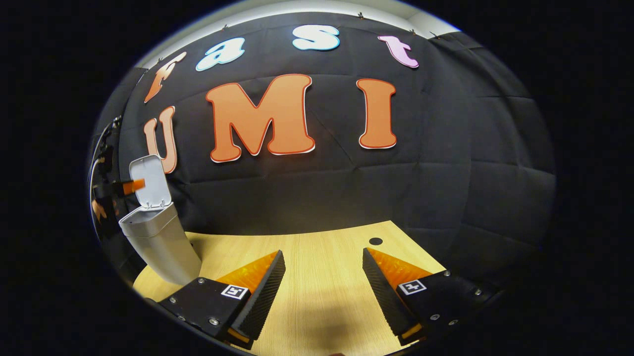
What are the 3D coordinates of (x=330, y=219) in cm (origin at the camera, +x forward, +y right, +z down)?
(71.0, 5.8, 19.4)

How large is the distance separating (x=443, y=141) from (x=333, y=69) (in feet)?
2.368

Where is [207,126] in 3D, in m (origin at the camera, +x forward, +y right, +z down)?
(0.473, -0.427, -0.245)

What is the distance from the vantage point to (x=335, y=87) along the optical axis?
19.98 inches

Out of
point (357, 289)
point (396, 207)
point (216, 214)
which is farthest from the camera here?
point (396, 207)

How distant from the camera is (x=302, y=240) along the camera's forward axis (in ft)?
2.257

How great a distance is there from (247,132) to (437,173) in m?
0.969

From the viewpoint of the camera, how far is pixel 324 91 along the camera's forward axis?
1.668ft

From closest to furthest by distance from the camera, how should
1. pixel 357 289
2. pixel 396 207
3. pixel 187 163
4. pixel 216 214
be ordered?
1. pixel 357 289
2. pixel 187 163
3. pixel 216 214
4. pixel 396 207

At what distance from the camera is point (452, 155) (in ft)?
2.282

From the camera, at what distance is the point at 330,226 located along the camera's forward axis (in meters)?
0.725

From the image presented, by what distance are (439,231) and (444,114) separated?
0.902m

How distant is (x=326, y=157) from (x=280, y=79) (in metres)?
0.392

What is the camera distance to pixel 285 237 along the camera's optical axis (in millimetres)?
712

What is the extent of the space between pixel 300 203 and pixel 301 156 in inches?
8.63

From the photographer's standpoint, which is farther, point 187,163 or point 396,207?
point 396,207

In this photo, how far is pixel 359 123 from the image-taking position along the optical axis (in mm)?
574

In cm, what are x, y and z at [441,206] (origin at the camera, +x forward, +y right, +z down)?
(81.4, 82.0, 18.4)

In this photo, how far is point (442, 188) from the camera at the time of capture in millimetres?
766

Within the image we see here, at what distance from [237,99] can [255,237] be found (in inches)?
27.74

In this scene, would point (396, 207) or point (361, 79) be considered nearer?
point (361, 79)

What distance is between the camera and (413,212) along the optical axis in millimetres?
801

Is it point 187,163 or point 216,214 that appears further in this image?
point 216,214
